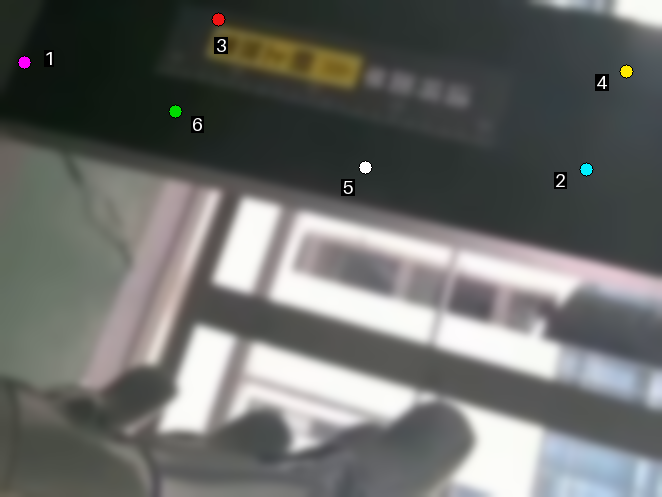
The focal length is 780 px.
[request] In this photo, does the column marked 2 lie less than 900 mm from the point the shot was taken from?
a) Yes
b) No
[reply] a) Yes
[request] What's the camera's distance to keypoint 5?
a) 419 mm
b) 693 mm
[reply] a) 419 mm
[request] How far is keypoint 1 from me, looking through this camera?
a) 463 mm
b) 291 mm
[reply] a) 463 mm
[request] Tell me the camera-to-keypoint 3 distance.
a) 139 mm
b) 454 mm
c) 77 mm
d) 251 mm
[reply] b) 454 mm
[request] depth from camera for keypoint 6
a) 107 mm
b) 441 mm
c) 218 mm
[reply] b) 441 mm
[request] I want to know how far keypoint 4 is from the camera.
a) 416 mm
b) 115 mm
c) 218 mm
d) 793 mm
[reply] a) 416 mm
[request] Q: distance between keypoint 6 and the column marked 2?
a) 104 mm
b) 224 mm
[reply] b) 224 mm
